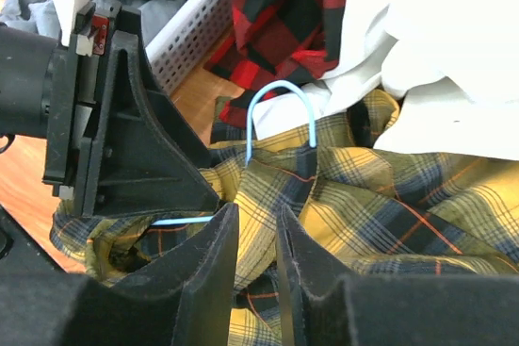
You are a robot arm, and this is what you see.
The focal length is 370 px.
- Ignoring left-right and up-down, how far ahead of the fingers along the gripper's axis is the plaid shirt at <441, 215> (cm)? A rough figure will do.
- 6 cm.
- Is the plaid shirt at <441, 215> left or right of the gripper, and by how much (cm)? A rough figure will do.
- Close to 12 cm right.
